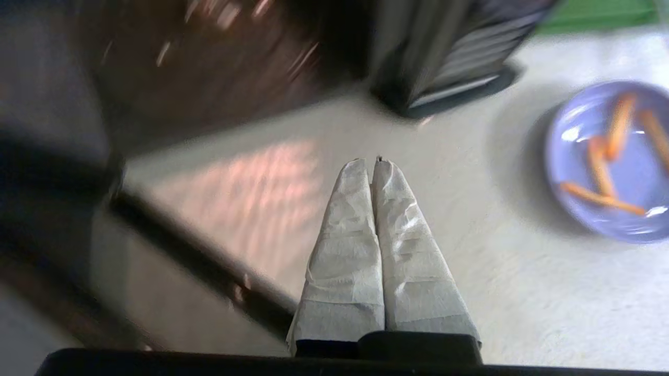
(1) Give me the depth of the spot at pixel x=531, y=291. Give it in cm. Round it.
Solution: 41 cm
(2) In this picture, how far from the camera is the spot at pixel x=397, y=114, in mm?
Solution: 437 mm
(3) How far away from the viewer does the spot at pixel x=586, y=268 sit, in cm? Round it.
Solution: 41 cm
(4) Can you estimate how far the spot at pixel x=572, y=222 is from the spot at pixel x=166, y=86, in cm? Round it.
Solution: 53 cm
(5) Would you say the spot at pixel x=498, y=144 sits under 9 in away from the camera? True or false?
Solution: false
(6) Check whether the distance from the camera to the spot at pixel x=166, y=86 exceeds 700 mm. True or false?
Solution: false
